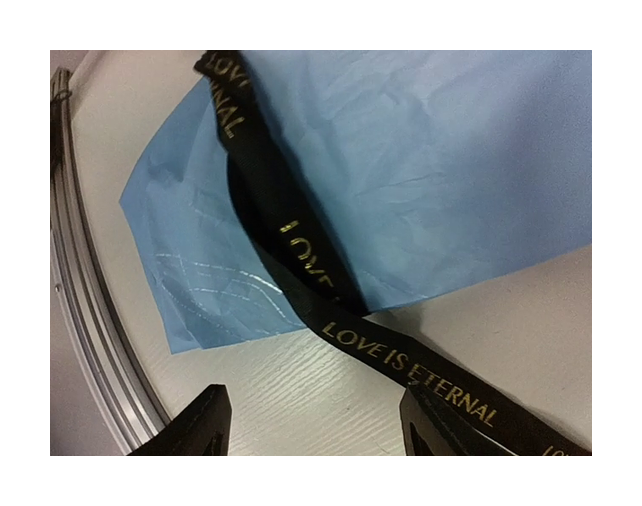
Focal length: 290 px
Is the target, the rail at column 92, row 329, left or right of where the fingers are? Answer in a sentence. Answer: To bring the tool in line with the rail at column 92, row 329, nudge it left.
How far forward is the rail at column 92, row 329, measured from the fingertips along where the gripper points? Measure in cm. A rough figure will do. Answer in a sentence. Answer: The approach-axis offset between the TCP and the rail at column 92, row 329 is 11 cm.
